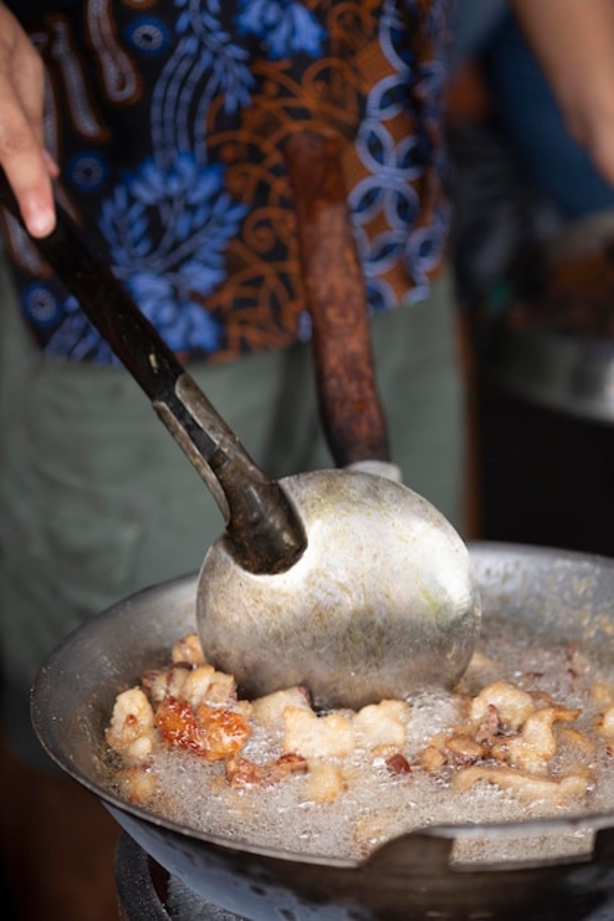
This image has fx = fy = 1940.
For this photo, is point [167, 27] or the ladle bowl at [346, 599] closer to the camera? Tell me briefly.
The nearer one is the ladle bowl at [346, 599].
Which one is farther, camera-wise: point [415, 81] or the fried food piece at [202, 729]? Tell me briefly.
Point [415, 81] sits farther back.
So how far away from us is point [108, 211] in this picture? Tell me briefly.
Around 1.137 meters.
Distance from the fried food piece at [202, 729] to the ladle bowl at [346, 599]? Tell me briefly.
Somewhere around 0.082 meters.
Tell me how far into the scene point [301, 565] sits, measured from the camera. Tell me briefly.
0.838 meters or so.
